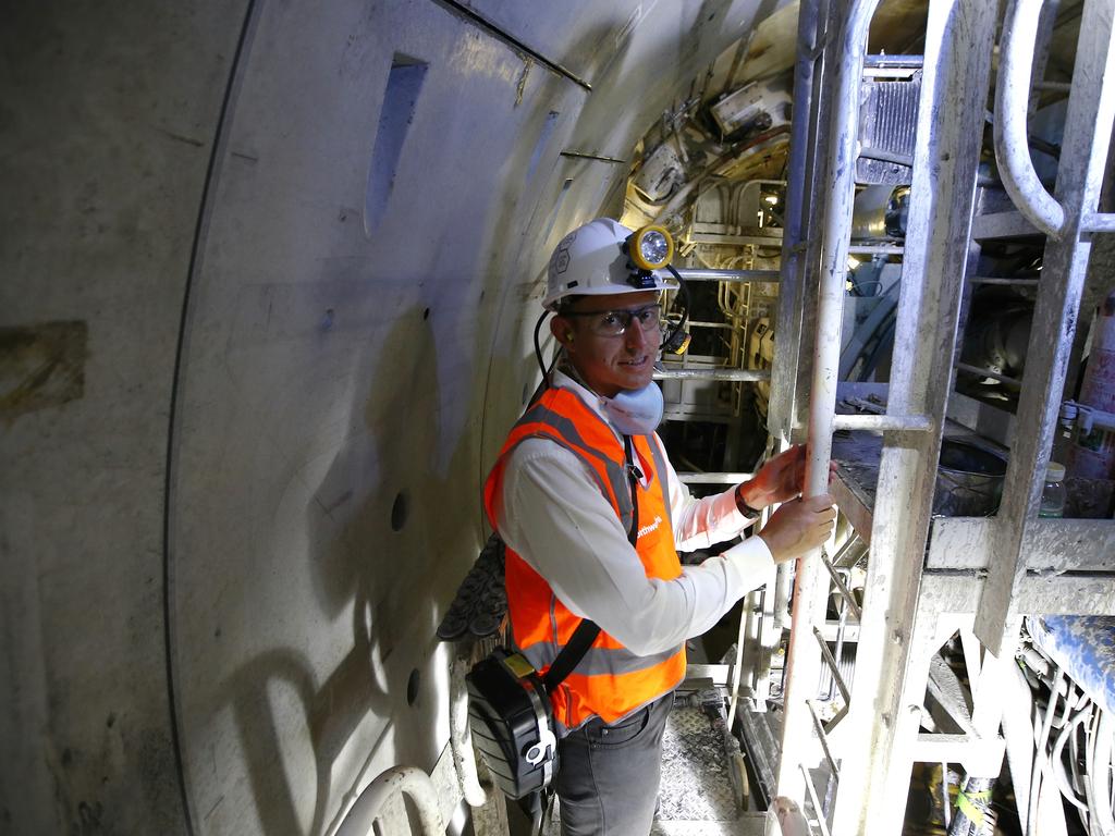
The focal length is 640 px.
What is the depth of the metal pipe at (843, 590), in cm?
231.1
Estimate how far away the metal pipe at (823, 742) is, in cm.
234.7
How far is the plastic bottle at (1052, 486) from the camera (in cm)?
192.8
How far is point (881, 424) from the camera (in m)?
1.89
